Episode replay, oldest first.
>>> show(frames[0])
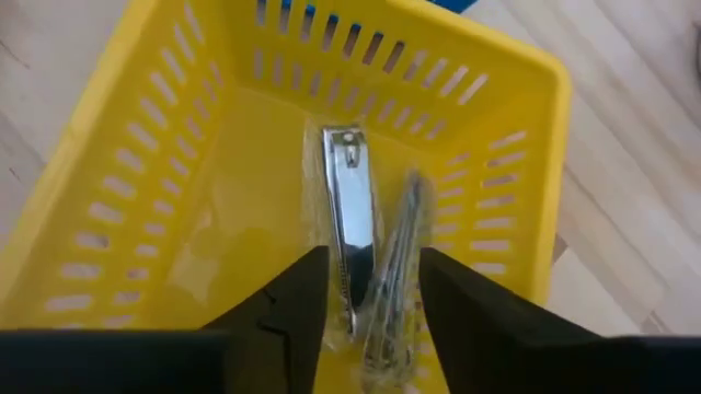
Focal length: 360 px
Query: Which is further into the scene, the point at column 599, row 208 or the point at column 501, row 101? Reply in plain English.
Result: Looks like the point at column 599, row 208.
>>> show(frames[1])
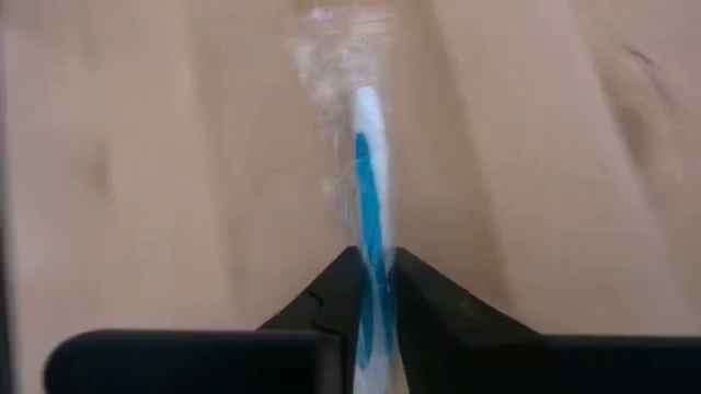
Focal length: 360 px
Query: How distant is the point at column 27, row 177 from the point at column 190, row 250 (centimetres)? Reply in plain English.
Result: That's roughly 9.1 centimetres.
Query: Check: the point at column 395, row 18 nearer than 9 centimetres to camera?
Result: No
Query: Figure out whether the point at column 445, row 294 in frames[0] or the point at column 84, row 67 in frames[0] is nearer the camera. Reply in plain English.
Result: The nearer one is the point at column 445, row 294 in frames[0].
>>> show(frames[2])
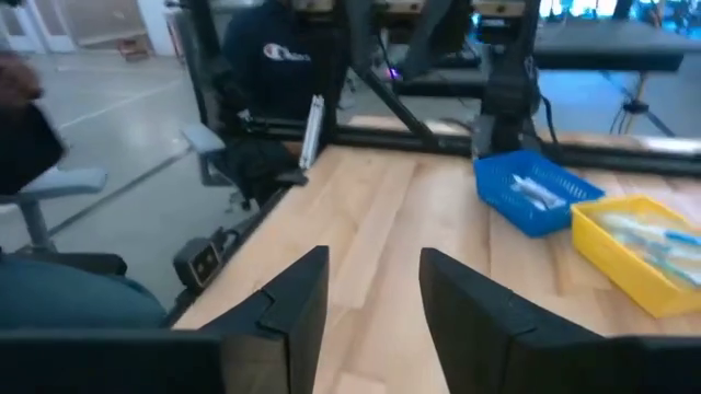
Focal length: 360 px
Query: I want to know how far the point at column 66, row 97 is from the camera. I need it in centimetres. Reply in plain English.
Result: The depth is 406.1 centimetres.
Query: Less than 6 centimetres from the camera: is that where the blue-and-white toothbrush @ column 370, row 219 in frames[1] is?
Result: No
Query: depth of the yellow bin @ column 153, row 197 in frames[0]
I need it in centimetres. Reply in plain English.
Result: Looks like 10.4 centimetres.
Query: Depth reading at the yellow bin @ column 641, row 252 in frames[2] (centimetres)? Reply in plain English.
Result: I'd estimate 38.8 centimetres.
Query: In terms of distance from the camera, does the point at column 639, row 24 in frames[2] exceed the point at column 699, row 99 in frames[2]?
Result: No
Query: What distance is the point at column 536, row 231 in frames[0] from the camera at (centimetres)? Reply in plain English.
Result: That's 9.5 centimetres.
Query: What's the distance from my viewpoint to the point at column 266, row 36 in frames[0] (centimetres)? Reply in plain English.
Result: I'd say 11.3 centimetres.
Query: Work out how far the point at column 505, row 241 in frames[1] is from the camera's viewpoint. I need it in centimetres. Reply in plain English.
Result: Maybe 11.2 centimetres.
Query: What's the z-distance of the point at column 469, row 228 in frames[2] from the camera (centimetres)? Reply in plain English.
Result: Roughly 51.7 centimetres from the viewpoint.
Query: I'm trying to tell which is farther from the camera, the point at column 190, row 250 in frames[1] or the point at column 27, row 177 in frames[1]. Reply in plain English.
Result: The point at column 27, row 177 in frames[1] is deeper.
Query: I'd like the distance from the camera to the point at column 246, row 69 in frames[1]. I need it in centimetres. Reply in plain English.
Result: Estimated at 14.0 centimetres.
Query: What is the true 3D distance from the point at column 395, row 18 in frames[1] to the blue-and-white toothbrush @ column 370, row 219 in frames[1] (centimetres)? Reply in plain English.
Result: It comes to 7.4 centimetres.
